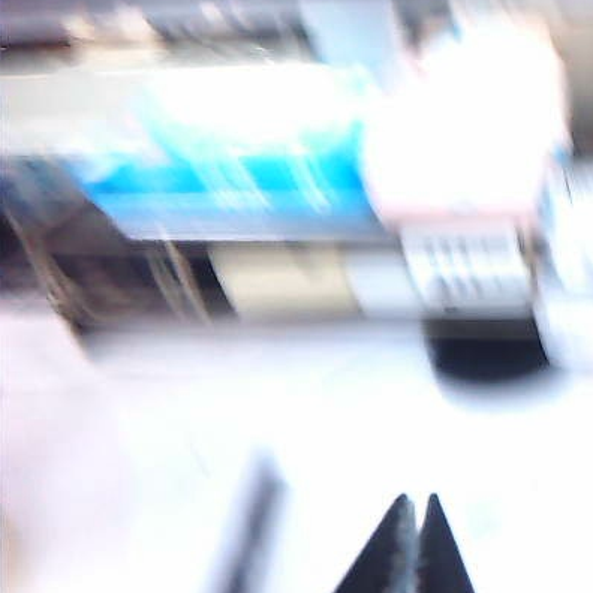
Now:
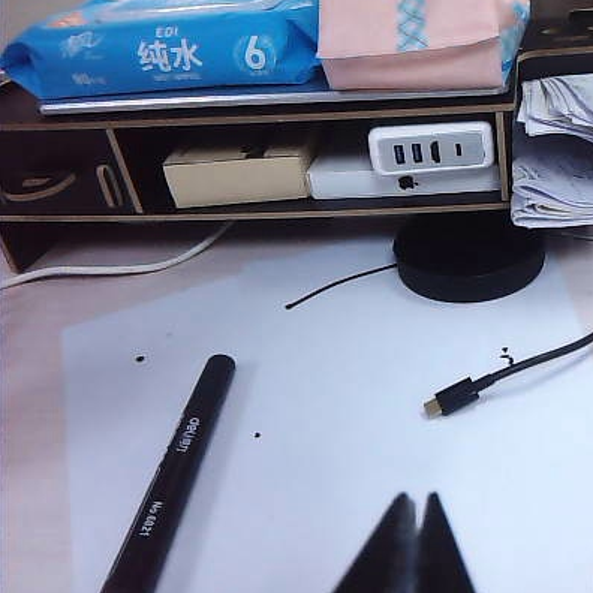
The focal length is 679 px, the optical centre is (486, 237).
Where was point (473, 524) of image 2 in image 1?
out of view
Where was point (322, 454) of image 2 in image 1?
hidden
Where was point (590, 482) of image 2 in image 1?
out of view
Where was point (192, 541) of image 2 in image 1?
out of view
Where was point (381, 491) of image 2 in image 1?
out of view
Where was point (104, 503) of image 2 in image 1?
out of view
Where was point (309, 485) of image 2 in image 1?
out of view
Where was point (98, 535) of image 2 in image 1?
out of view
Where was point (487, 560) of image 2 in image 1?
out of view
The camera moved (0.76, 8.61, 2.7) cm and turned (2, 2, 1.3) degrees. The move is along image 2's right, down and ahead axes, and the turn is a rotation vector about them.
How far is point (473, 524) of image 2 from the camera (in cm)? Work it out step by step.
In image 1: out of view, so can't triangulate
Depth: about 27.2 cm
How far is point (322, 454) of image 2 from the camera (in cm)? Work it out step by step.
In image 1: hidden, so can't triangulate
Depth: about 31.1 cm
